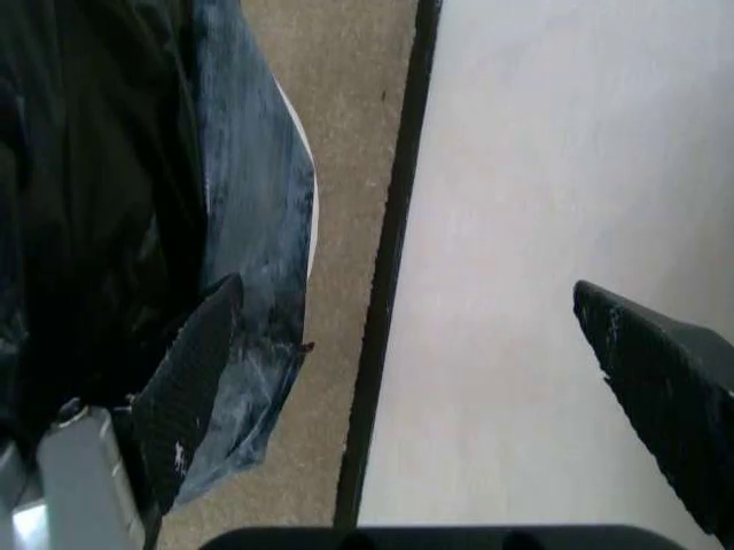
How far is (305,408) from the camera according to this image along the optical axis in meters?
0.478

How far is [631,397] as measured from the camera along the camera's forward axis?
3.65 inches

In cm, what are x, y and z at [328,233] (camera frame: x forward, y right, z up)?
(47.5, -4.6, 4.2)

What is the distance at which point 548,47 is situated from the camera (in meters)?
0.294

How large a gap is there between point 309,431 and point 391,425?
0.125 m

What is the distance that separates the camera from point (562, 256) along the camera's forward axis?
0.255 meters

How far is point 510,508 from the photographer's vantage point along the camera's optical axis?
0.257 m

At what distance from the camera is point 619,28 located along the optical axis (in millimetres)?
242

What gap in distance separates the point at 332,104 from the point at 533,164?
0.263 m

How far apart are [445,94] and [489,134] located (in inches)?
3.93

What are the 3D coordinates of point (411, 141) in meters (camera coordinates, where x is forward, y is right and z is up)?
(0.473, 0.059, 0.129)

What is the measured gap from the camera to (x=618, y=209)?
224 mm

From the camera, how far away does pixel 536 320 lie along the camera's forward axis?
266mm

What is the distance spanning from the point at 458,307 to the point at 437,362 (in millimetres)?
47

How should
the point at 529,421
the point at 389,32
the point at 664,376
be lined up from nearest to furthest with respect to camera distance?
1. the point at 664,376
2. the point at 529,421
3. the point at 389,32

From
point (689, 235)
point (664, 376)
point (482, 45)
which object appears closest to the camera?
point (664, 376)

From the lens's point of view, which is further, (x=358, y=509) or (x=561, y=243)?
(x=358, y=509)

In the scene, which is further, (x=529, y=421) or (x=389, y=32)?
(x=389, y=32)

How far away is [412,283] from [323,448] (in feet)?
0.682

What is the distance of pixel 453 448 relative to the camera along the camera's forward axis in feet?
1.044

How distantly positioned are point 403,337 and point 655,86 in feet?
0.918

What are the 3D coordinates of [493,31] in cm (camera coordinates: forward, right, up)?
(36.0, 12.6, 17.9)

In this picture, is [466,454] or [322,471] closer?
[466,454]
